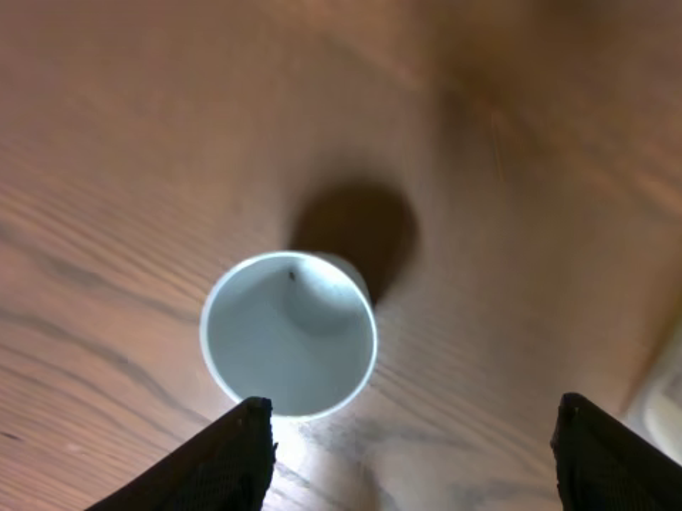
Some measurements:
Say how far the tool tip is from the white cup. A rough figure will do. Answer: 20 centimeters.
